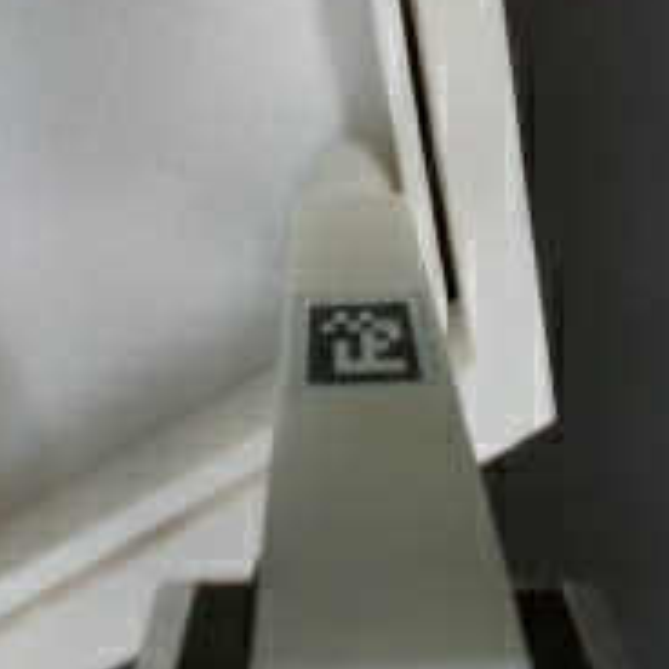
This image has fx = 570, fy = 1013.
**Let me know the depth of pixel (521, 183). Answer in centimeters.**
Its depth is about 16.2 cm.

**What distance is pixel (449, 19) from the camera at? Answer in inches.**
Pixel (449, 19) sits about 6.0 in away.

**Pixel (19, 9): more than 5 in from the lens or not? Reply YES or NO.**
YES

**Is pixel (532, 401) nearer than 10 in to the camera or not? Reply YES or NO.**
YES

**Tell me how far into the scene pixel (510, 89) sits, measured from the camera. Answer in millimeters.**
Its depth is about 156 mm.

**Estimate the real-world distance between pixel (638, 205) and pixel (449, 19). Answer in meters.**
approx 0.086 m

